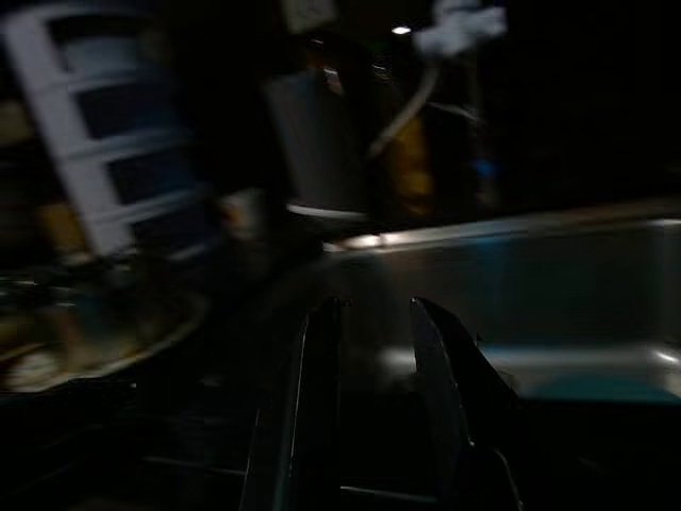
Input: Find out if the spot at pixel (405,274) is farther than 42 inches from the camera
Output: no
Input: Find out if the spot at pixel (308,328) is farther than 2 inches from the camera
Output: yes
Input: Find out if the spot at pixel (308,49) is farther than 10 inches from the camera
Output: yes
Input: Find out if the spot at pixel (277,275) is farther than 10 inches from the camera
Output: yes
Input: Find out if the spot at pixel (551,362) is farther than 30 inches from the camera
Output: no
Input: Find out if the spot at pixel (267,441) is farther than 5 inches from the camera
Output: no
